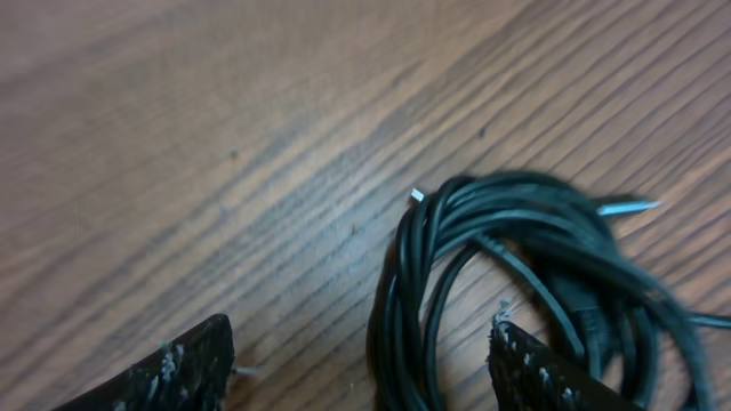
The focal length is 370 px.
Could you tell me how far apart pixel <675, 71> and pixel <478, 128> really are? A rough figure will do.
5 in.

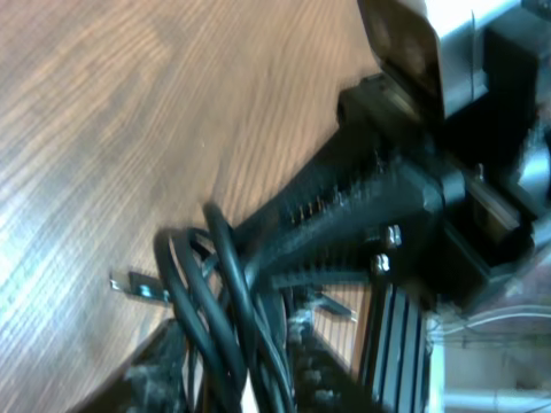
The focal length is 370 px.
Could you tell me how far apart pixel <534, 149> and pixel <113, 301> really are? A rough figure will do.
10 in.

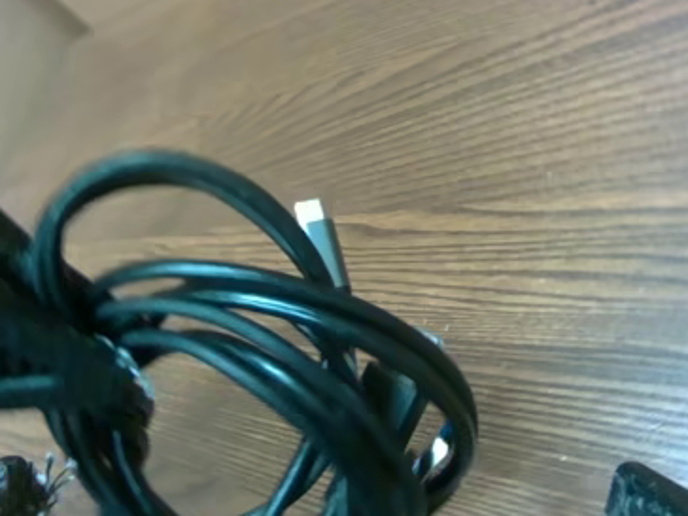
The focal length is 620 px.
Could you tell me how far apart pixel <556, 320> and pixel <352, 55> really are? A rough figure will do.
11 in.

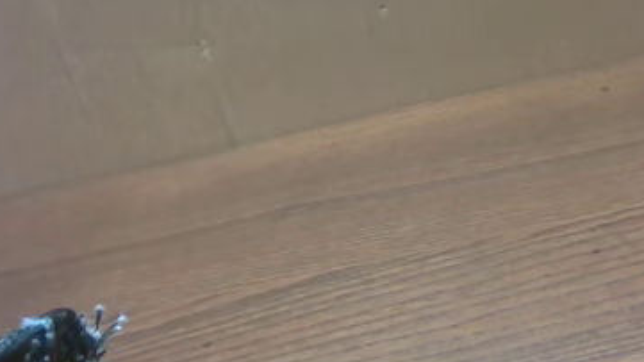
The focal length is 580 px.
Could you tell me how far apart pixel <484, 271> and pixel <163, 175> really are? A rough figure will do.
16 in.

